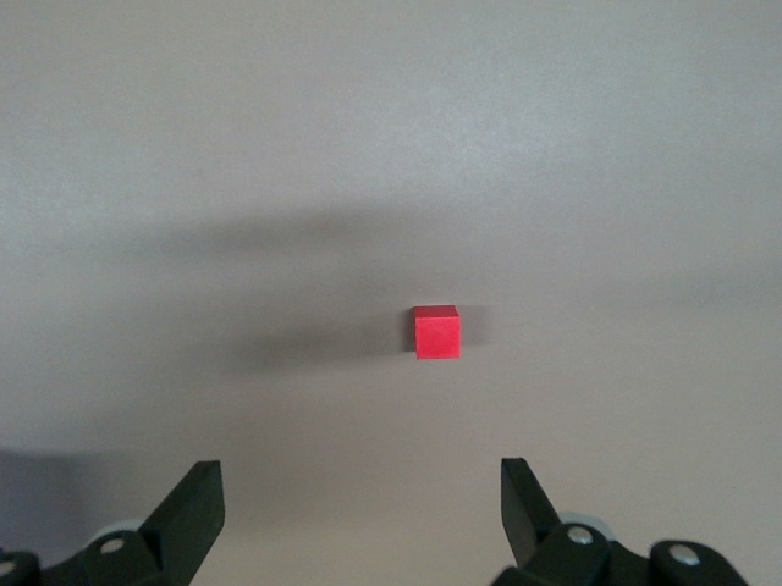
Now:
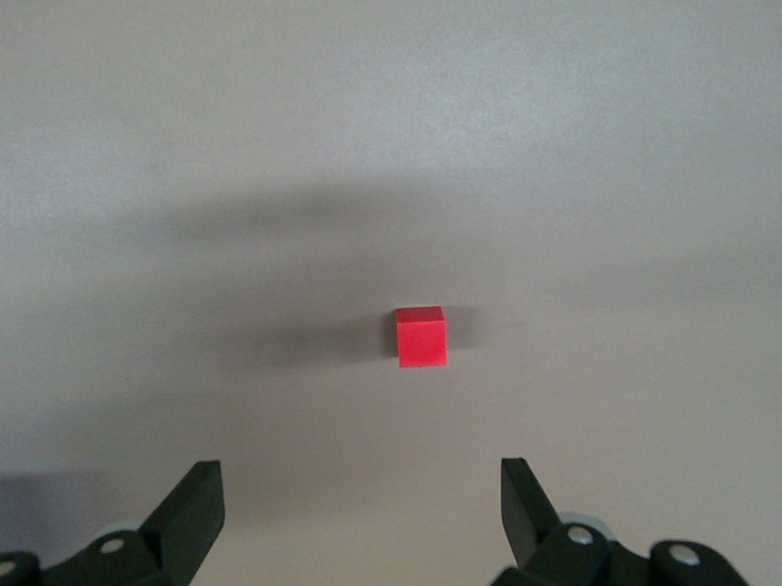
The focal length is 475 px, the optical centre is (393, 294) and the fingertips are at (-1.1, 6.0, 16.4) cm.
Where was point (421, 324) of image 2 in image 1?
[438, 319]
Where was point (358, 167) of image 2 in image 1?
[383, 177]
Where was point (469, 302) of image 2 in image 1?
[481, 302]
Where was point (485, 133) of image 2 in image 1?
[498, 150]
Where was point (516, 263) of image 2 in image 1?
[525, 267]
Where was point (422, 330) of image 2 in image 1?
[438, 325]
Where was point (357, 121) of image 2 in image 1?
[384, 136]
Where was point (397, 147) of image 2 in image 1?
[419, 160]
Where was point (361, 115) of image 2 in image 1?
[388, 131]
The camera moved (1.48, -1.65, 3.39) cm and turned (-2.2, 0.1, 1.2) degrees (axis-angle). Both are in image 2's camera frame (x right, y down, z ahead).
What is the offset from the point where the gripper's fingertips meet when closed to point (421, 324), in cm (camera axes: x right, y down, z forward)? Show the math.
Match in image 1: (438, 319)
Lens distortion: small
Without the rotation = (438, 319) rotated by (2.2, -0.1, -1.2) degrees = (437, 300)
Shift in y = 300 - 324 = -24 px
Pixels from centre = 300 - 294 = 6 px
Depth = (focal length · move down - pixels from centre · move ahead) / shift = (475 · (-1.65) - 6 · 3.39) / (-24) = (-783.75 - 20.34) / (-24) = -804.09 / (-24) = 33.5 cm
Right of the camera = (x - centre x) · depth / focal length = (421 - 393) · 33.5 / 475 = 2.0 cm
Down from the camera = (y - centre y) · depth / focal length = (324 - 294) · 33.5 / 475 = 2.1 cm
Offset = (right, down, depth) - fingertips = (2.0, 2.1, 33.5) - (-1.1, 6.0, 16.4) = (3.1, -3.9, 17.1) cm
If I closed now, would that point be between the fingertips? no
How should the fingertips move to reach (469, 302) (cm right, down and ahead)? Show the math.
Match in image 1: (481, 302)
Lens distortion: small
Without the rotation = (481, 302) rotated by (2.2, -0.1, -1.2) degrees = (480, 282)
Shift in y = 282 - 302 = -20 px
Pixels from centre = 282 - 294 = -12 px
Depth = (focal length · move down - pixels from centre · move ahead) / shift = (475 · (-1.65) - (-12) · 3.39) / (-20) = (-783.75 - (-40.68)) / (-20) = -743.07 / (-20) = 37.2 cm
Right of the camera = (x - centre x) · depth / focal length = (469 - 393) · 37.2 / 475 = 6.0 cm
Down from the camera = (y - centre y) · depth / focal length = (302 - 294) · 37.2 / 475 = 0.6 cm
Offset = (right, down, depth) - fingertips = (6.0, 0.6, 37.2) - (-1.1, 6.0, 16.4) = (7.1, -5.4, 20.8) cm
If I closed now, would that point be between the fingertips? no
